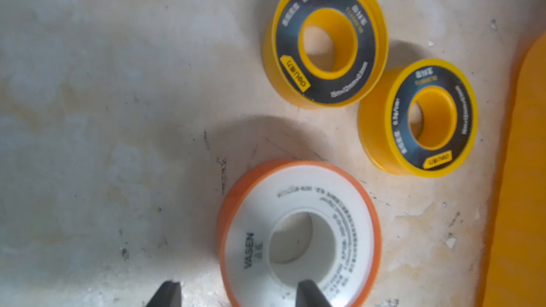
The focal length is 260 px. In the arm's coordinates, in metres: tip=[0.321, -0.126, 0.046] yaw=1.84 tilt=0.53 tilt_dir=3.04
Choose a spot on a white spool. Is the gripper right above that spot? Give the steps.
White spool: pixel (297, 246)
Spot straight below the gripper: (239, 278)
Gap right in the picture ≈ 0.035 m
Gap up in the picture ≈ 0.002 m
Picture right, in the arm's axes = (cos(yaw), sin(yaw)) = (cos(1.84), sin(1.84)) = (-0.266, 0.964)
Picture up, in the arm's axes = (-sin(yaw), cos(yaw)) = (-0.964, -0.266)
Move = gap right · picture right + gap up · picture up = 0.035 · (-0.266, 0.964) + 0.002 · (-0.964, -0.266) = (-0.011, 0.033) m
Target = tip + move = (0.321, -0.126) + (-0.011, 0.033) = (0.310, -0.093) m
Length of the move = √((-0.011)² + 0.033²) = 0.035 m
Lined up (within 0.02 m)? 0.035 ≥ 0.02, so no
